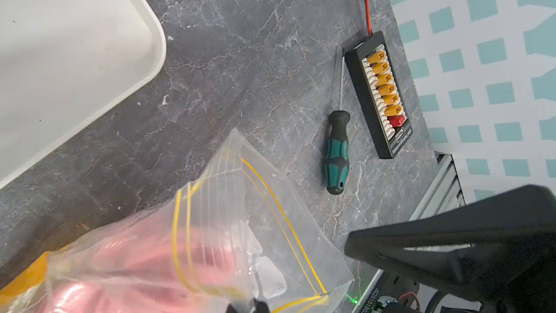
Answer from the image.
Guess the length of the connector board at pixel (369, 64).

14.2 centimeters

